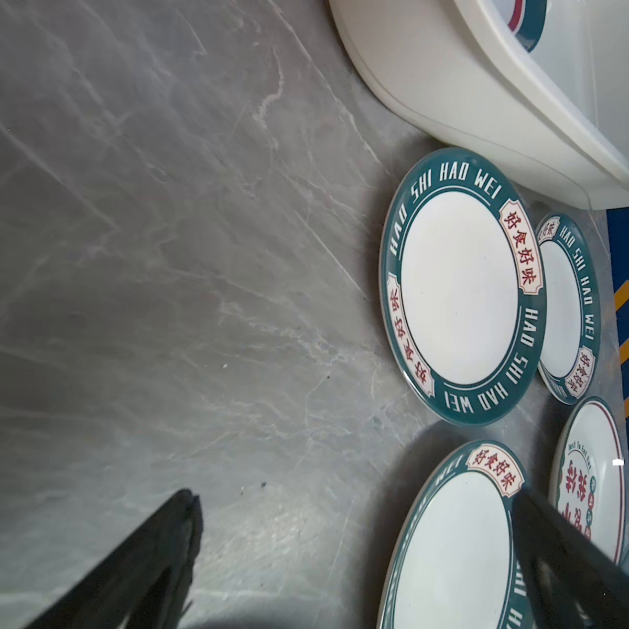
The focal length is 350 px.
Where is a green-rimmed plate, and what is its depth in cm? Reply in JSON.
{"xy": [570, 352], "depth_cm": 38.9}
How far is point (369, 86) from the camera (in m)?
0.216
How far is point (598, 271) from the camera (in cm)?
48.2
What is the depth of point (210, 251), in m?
0.156
